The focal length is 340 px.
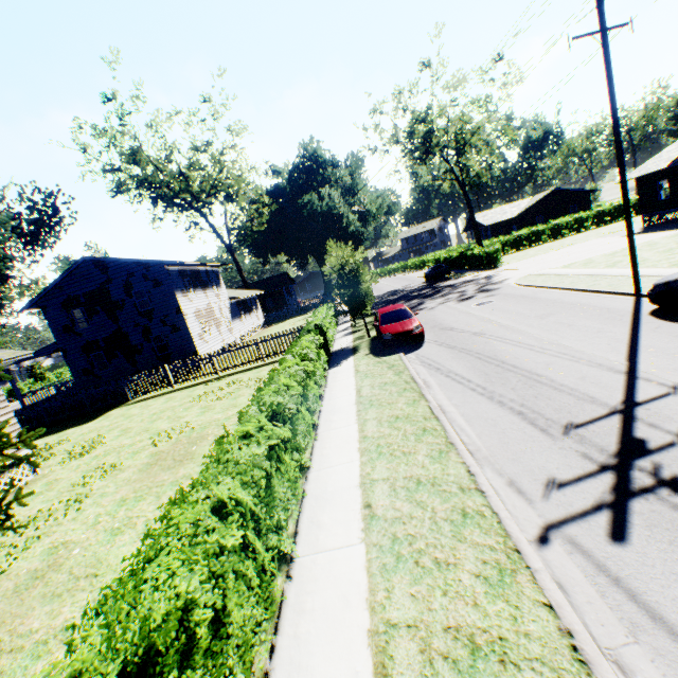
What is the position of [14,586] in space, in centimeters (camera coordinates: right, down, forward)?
(-638, 486, 666)

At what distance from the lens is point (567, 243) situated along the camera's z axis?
1438 inches

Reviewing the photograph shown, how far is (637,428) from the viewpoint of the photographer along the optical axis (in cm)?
579

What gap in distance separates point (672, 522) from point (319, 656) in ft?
14.4

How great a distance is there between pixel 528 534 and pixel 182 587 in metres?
4.18

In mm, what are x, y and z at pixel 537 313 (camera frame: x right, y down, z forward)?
(8345, -1090, 14242)

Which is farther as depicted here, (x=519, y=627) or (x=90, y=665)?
(x=519, y=627)

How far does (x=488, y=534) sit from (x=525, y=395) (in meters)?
4.37

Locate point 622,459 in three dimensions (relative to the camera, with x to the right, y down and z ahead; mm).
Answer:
(4379, 1858, 5238)

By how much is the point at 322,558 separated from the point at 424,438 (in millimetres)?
3298

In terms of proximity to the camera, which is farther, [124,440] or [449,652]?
[124,440]

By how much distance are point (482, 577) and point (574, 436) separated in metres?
3.44

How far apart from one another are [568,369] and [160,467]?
11.7 meters

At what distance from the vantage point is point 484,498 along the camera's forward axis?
515 cm

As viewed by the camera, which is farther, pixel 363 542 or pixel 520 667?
pixel 363 542

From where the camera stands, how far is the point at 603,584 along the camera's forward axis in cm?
365

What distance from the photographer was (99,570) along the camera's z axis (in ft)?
20.9

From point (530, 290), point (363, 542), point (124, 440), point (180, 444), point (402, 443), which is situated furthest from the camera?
point (530, 290)

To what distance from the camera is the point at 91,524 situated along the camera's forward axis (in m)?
8.10

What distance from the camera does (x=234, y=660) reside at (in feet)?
10.6

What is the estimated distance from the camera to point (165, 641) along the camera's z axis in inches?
102

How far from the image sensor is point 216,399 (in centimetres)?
1597

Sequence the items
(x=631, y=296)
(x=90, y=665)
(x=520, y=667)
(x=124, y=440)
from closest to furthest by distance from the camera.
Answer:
(x=90, y=665) < (x=520, y=667) < (x=631, y=296) < (x=124, y=440)
